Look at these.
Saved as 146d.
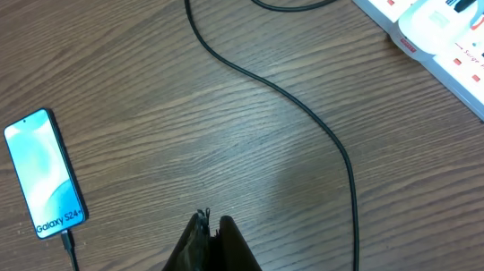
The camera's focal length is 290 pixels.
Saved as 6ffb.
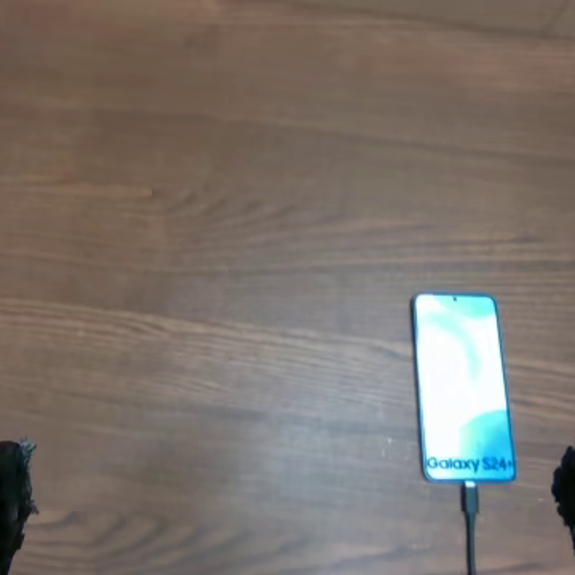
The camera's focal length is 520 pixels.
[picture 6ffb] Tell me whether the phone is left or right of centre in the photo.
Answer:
right
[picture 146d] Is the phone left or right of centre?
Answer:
left
